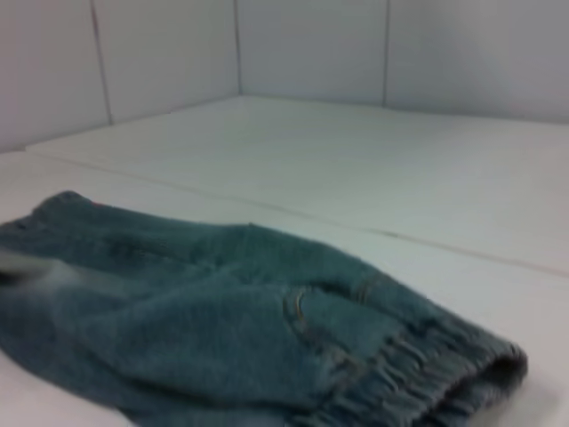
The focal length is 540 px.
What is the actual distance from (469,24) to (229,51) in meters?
0.553

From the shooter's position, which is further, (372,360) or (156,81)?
(156,81)

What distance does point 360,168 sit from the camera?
2.489 feet

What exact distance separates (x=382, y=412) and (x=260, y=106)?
1021 millimetres

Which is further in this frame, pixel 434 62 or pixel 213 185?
pixel 434 62

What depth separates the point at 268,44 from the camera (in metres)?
1.273

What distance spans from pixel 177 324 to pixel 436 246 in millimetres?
277

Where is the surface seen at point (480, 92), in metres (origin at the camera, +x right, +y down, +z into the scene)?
(0.362, -0.234, 1.034)

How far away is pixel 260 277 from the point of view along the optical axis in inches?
16.87

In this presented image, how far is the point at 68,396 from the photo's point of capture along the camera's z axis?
0.332 metres

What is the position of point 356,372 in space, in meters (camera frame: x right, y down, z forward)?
(0.035, 0.085, 0.291)

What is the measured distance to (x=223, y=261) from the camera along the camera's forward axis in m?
0.456

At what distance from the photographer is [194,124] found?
1.062 meters

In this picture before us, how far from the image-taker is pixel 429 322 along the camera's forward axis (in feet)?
1.035

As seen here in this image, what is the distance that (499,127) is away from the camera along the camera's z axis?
0.960 meters

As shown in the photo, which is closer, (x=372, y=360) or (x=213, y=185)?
(x=372, y=360)

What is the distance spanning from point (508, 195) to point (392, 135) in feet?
1.078
